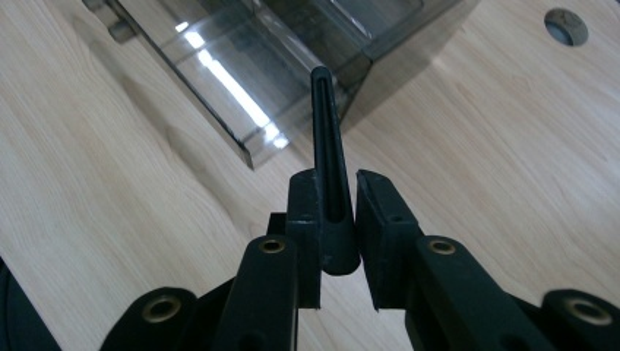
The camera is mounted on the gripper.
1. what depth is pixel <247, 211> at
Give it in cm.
It's 23.1 cm away.
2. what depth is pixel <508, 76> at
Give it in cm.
It's 30.0 cm away.
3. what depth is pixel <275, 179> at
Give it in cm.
It's 24.1 cm away.
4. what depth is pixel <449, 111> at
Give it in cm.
It's 28.0 cm away.
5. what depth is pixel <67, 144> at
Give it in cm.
It's 22.9 cm away.
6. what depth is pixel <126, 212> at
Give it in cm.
It's 22.0 cm away.
